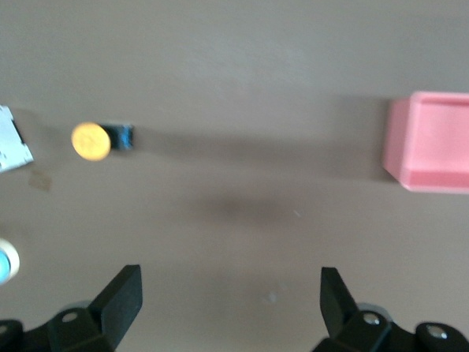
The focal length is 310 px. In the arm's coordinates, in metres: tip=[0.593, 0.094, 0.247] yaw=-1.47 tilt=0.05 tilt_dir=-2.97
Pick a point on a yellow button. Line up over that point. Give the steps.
Yellow button: at (91, 142)
Spot straight below the gripper: (243, 177)
Error right in the picture ~ -0.159 m
Error up in the picture ~ 0.058 m
Picture right, in the arm's axes = (cos(yaw), sin(yaw)) = (cos(-1.47), sin(-1.47)) = (0.101, -0.995)
Picture up, in the arm's axes = (-sin(yaw), cos(yaw)) = (0.995, 0.101)
Move = error right * picture right + error up * picture up = -0.159 * (0.101, -0.995) + 0.058 * (0.995, 0.101) = (0.042, 0.164) m
Target = tip + move = (0.593, 0.094) + (0.042, 0.164) = (0.635, 0.258) m
Distance to move = sqrt(0.042**2 + 0.164**2) = 0.169 m
Lined up already (within 0.02 m)? 0.169 >= 0.02, so no
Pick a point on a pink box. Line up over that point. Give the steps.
Pink box: at (453, 143)
Spot straight below the gripper: (243, 177)
Error right in the picture ~ 0.285 m
Error up in the picture ~ 0.042 m
Picture right, in the arm's axes = (cos(yaw), sin(yaw)) = (cos(-1.47), sin(-1.47)) = (0.101, -0.995)
Picture up, in the arm's axes = (-sin(yaw), cos(yaw)) = (0.995, 0.101)
Move = error right * picture right + error up * picture up = 0.285 * (0.101, -0.995) + 0.042 * (0.995, 0.101) = (0.071, -0.279) m
Target = tip + move = (0.593, 0.094) + (0.071, -0.279) = (0.664, -0.185) m
Distance to move = sqrt(0.071**2 + (-0.279)**2) = 0.288 m
Lined up already (within 0.02 m)? 0.288 >= 0.02, so no
